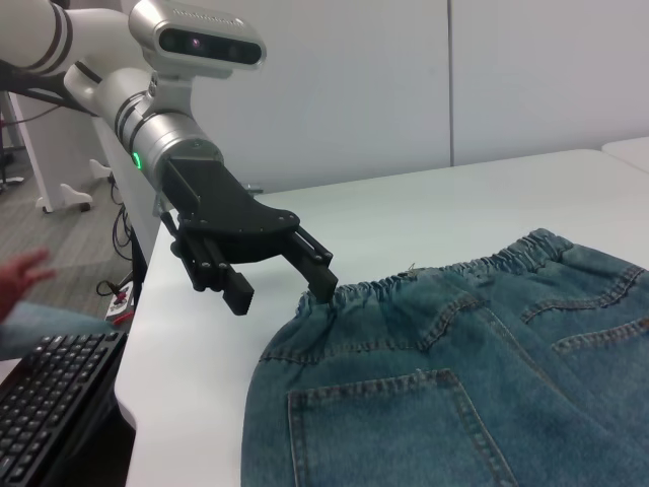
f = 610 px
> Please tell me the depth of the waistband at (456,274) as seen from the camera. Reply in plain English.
I'd say 535 millimeters.
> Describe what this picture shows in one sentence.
A silver and black robot arm with a camera mounted on it holds its gripper over a blue denim garment with an elastic waist on a white table, with a black keyboard and part of a person's hand at the left.
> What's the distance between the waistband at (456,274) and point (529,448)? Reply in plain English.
It comes to 201 millimeters.
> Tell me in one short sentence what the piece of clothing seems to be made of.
It seems to be made of blue denim.
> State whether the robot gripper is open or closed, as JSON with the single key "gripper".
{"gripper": "open"}
